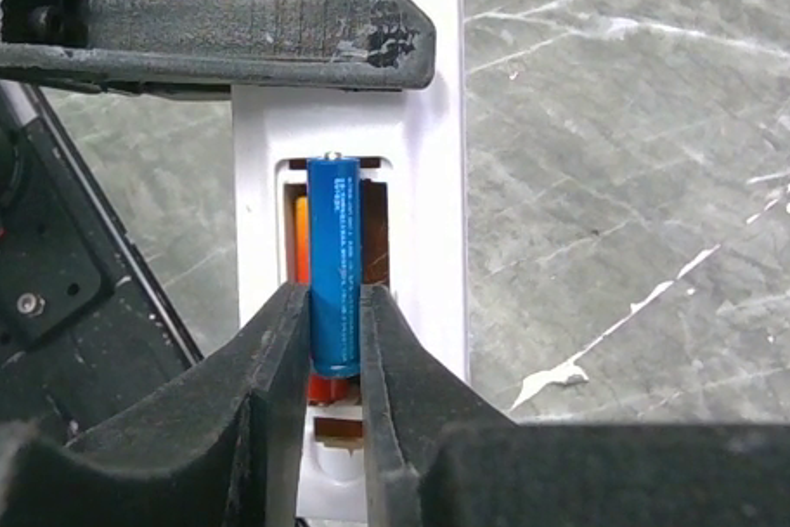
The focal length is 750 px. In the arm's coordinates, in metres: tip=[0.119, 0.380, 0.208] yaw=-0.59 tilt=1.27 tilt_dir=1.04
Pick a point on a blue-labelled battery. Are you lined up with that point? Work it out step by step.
Blue-labelled battery: pixel (333, 189)
Going straight down, the gripper lands at: (331, 297)
Error right in the picture ≈ 0.004 m
Error up in the picture ≈ 0.017 m
Picture right, in the arm's axes = (cos(yaw), sin(yaw)) = (cos(-0.59), sin(-0.59)) = (0.831, -0.556)
Picture up, in the arm's axes = (-sin(yaw), cos(yaw)) = (0.556, 0.831)
Move = error right × picture right + error up × picture up = 0.004 × (0.831, -0.556) + 0.017 × (0.556, 0.831) = (0.013, 0.012) m
Target = tip + move = (0.119, 0.380) + (0.013, 0.012) = (0.132, 0.392) m
Distance to move = √(0.013² + 0.012²) = 0.018 m
Lined up (within 0.02 m)? 0.018 < 0.02, so yes
